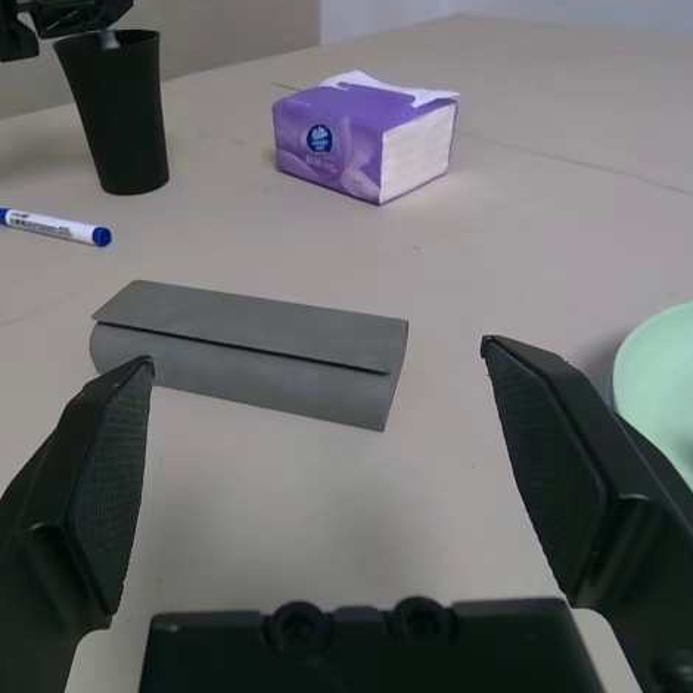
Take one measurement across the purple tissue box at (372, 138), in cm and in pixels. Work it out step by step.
True span: about 15.0 cm
Edge pixels: (274, 118), (448, 155)
Span in the image = sqrt((448 - 274)^2 + (155 - 118)^2) = 178 px
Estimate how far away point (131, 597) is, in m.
0.214
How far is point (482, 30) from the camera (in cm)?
97.1
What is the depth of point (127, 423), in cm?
11.2
